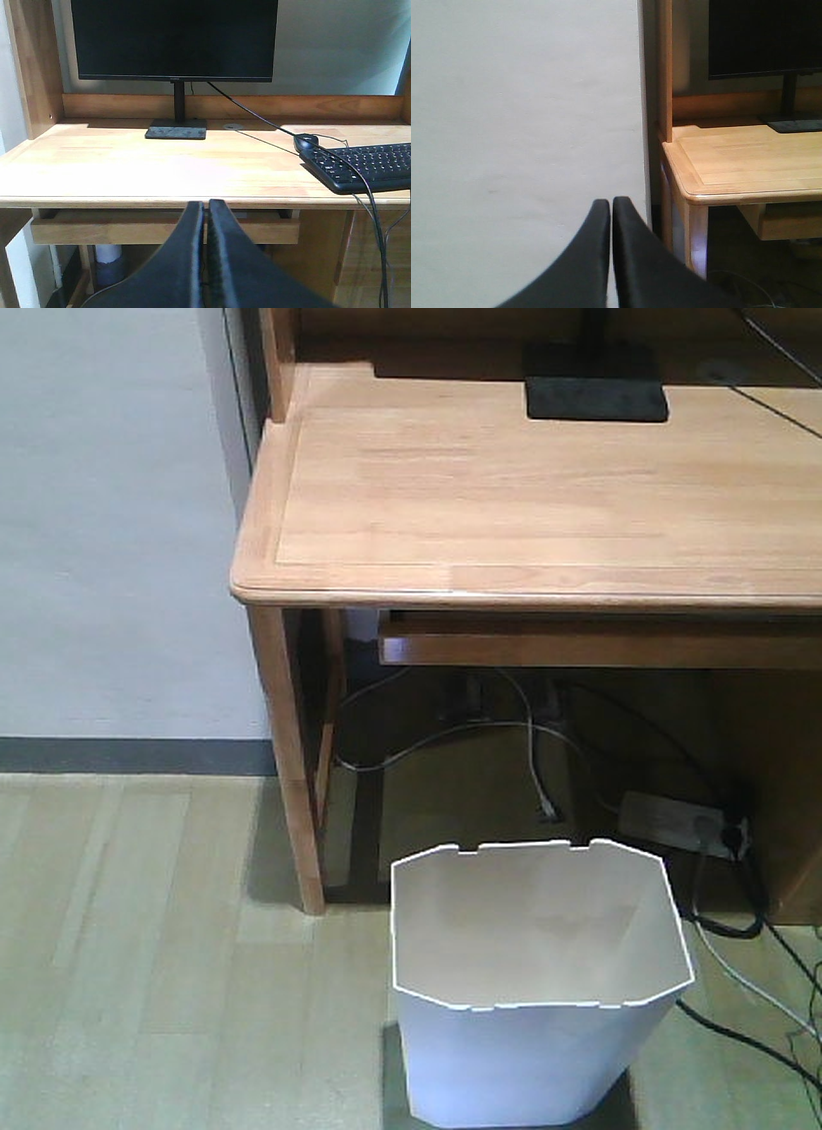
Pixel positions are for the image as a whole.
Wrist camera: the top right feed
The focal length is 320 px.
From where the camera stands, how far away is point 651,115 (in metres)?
1.035

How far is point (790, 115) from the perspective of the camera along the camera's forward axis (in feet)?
3.220

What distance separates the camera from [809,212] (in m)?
0.605

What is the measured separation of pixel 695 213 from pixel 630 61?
1.306 ft

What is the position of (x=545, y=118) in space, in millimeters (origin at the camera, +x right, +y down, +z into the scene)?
(-170, -57, 846)

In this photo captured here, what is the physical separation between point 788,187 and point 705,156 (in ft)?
0.652

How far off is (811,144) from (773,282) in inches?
31.32

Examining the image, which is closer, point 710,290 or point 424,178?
point 710,290

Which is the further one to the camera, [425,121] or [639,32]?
[425,121]

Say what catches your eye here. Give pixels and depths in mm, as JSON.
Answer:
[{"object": "light wooden bench", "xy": [744, 161], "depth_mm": 708}, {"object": "plain pale wall", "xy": [521, 128], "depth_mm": 855}]

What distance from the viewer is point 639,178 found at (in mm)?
897

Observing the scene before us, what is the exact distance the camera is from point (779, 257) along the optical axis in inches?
53.30

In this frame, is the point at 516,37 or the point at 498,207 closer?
the point at 516,37

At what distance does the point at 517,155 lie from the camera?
0.880 m

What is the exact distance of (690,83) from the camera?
108.4 centimetres

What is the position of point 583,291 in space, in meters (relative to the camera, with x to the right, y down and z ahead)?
(-0.005, 0.030, 0.063)

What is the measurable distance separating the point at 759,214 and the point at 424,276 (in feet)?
3.350

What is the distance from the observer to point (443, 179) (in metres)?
0.909
